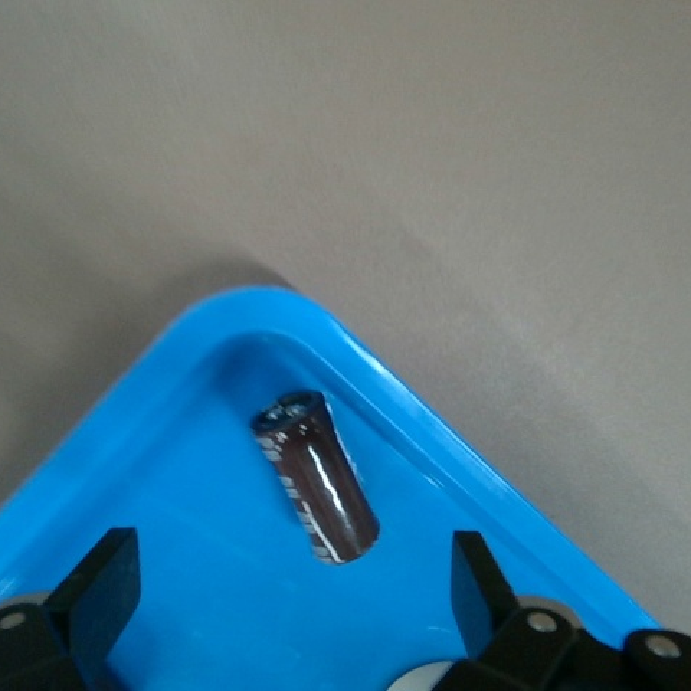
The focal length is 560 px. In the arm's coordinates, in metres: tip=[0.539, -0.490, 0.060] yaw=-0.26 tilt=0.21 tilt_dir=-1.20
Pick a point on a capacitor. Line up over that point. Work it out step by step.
Capacitor: pixel (317, 477)
Spot straight below the gripper: (287, 493)
Error right in the picture: about 0.011 m
Error up in the picture: about 0.007 m
Picture right, in the arm's axes = (cos(yaw), sin(yaw)) = (cos(-0.26), sin(-0.26)) = (0.966, -0.257)
Picture up, in the arm's axes = (-sin(yaw), cos(yaw)) = (0.257, 0.966)
Move = error right * picture right + error up * picture up = 0.011 * (0.966, -0.257) + 0.007 * (0.257, 0.966) = (0.012, 0.004) m
Target = tip + move = (0.539, -0.490) + (0.012, 0.004) = (0.551, -0.486) m
Distance to move = sqrt(0.012^2 + 0.004^2) = 0.013 m
Already lined up (within 0.02 m)? 0.013 < 0.02, so yes
